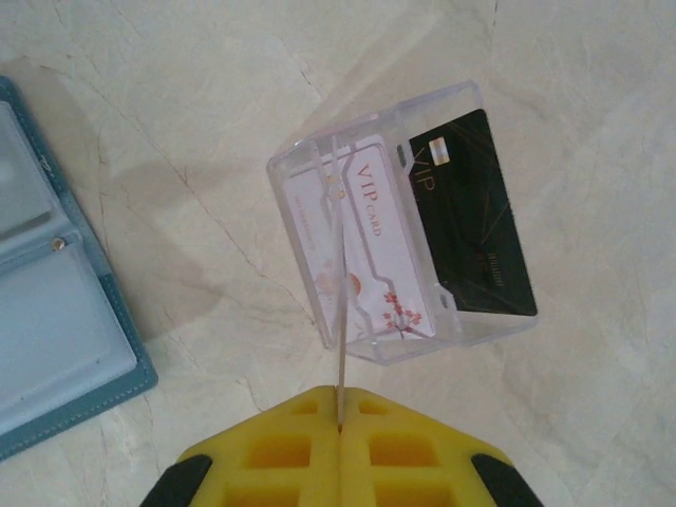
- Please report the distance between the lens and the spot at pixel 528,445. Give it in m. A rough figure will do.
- Around 0.25 m.
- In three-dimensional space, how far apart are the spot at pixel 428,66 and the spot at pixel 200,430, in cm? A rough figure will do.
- Roughly 23 cm in a straight line.
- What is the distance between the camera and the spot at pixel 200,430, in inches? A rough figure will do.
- Somewhere near 8 in.
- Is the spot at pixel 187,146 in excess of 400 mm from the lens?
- No.
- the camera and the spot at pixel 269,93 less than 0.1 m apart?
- No.
